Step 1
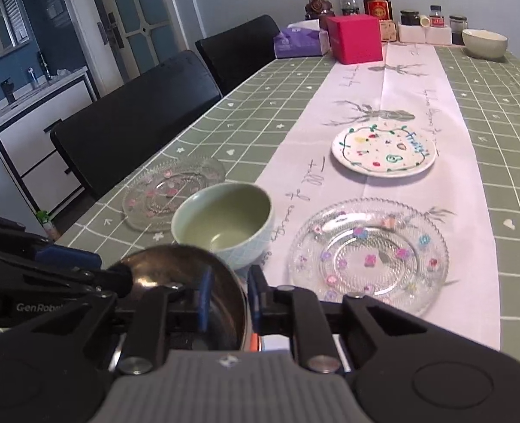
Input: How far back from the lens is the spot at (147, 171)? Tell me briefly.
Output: About 19.6 inches from the camera.
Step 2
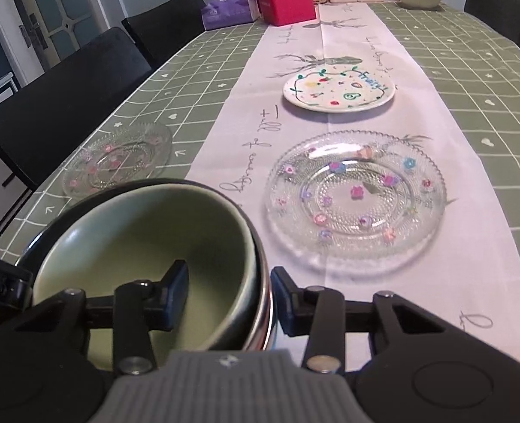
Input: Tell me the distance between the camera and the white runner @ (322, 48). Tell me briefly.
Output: Maybe 21.1 inches.
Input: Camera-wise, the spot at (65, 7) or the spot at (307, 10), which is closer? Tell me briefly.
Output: the spot at (307, 10)
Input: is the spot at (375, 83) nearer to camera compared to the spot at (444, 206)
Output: No
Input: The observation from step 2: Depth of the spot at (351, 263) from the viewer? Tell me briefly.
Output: The depth is 8.5 inches.
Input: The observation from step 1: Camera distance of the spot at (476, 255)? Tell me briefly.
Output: Looks like 10.3 inches.
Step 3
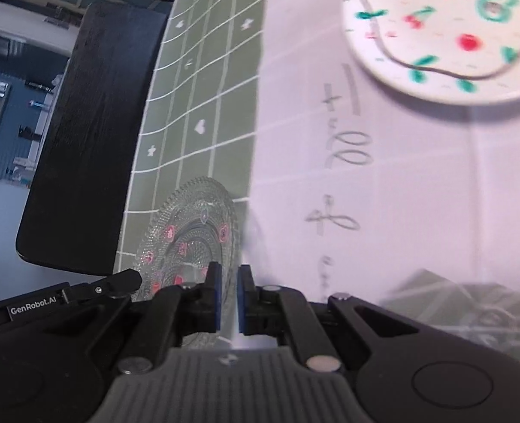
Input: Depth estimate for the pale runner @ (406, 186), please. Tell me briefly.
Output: I'd say 5.3 inches.
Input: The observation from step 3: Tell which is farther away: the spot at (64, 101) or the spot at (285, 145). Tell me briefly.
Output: The spot at (64, 101) is the more distant one.
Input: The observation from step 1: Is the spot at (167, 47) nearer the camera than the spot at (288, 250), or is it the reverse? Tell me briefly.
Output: That would be the spot at (288, 250).
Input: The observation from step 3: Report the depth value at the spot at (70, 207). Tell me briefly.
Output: The camera is 14.3 inches from the spot at (70, 207).
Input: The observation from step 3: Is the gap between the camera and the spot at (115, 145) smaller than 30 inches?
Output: Yes
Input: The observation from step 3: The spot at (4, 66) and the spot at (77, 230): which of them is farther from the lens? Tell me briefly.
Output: That would be the spot at (4, 66).
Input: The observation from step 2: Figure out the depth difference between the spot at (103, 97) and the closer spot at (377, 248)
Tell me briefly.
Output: 12.4 inches more distance.
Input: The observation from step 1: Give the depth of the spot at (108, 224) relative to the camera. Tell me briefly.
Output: About 16.2 inches.
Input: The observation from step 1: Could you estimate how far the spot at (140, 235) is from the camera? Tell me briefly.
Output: About 15.0 inches from the camera.
